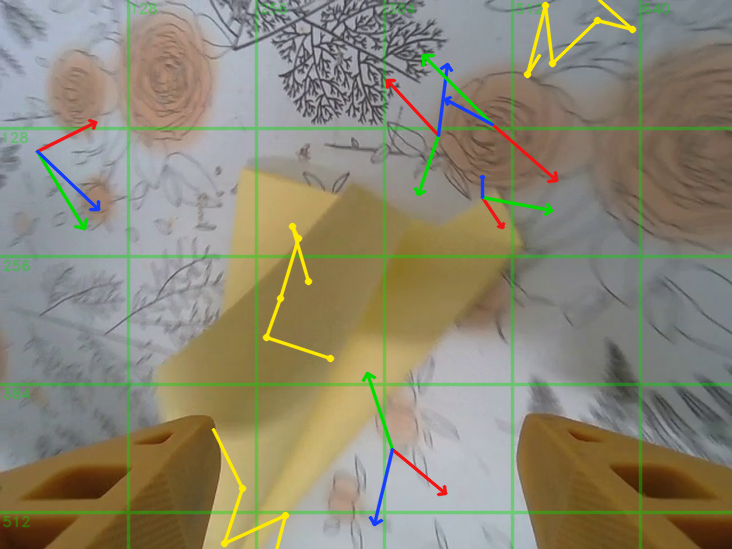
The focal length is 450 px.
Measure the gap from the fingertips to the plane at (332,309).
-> 0.033 meters
